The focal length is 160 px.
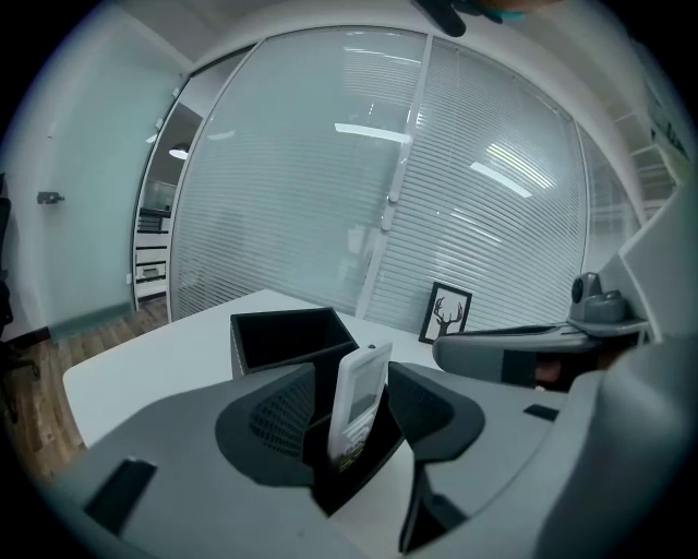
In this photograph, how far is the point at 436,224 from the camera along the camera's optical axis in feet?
1.706

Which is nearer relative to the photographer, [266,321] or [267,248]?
[266,321]

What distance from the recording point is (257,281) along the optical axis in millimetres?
622

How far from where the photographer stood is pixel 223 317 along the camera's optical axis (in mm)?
349

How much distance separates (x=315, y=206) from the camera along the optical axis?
55.2 cm

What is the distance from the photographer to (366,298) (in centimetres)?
56.3

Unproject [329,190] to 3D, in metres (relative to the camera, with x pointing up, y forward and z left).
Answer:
(0.319, 0.537, 0.079)

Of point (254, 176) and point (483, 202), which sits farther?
point (254, 176)

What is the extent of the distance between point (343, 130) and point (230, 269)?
73.1 cm

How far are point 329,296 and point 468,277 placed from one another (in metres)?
0.517

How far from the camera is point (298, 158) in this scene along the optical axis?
20.76 inches

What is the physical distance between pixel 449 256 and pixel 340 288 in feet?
1.339

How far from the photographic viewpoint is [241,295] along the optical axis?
2.109ft

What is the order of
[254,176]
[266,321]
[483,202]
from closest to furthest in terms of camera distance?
[266,321], [483,202], [254,176]

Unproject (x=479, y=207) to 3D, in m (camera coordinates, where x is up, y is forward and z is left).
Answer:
(0.269, 0.491, -0.469)

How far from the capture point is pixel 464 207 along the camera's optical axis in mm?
499

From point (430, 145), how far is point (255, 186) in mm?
693

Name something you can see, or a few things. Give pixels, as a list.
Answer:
- box [287, 337]
- white remote control [364, 389]
